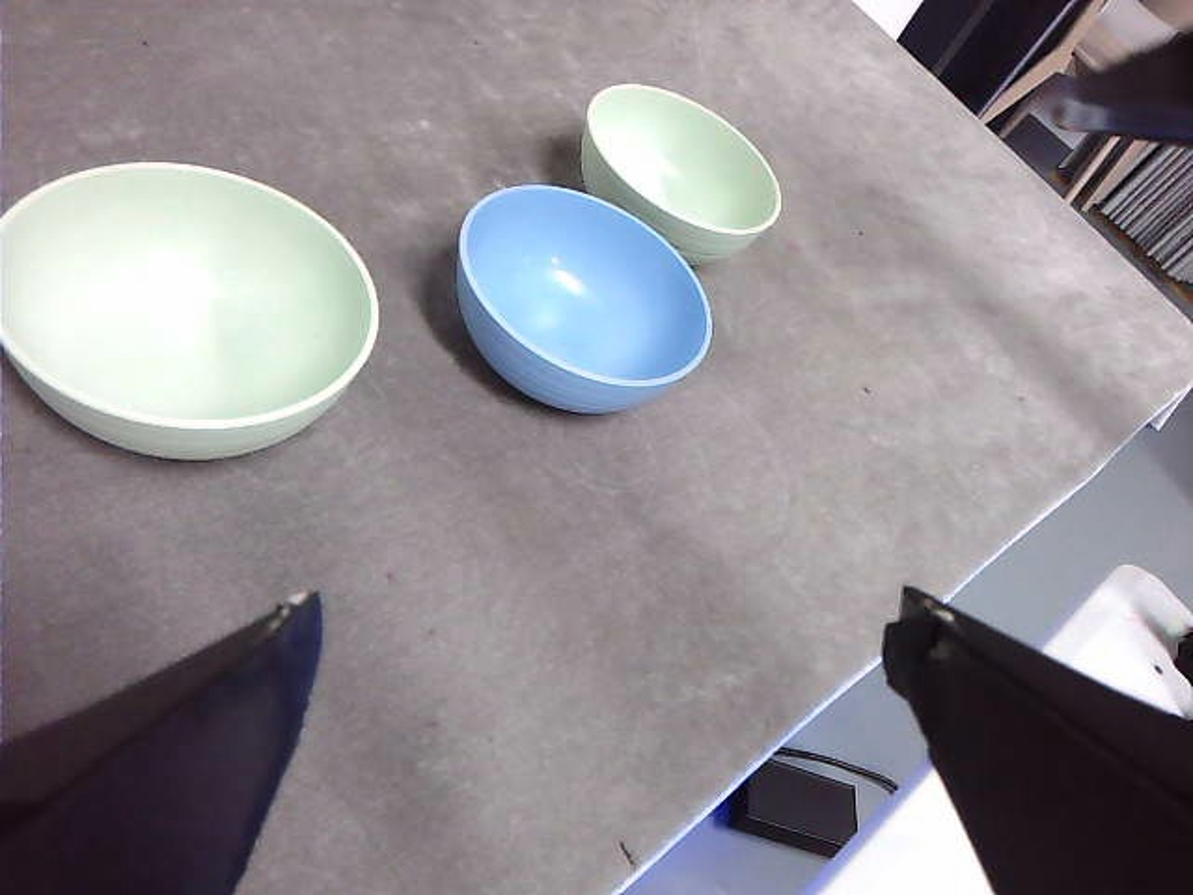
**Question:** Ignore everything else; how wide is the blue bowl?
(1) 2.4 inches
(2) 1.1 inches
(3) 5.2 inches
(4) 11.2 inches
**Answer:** (3) 5.2 inches

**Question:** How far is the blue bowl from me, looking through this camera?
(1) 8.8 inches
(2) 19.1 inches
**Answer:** (2) 19.1 inches

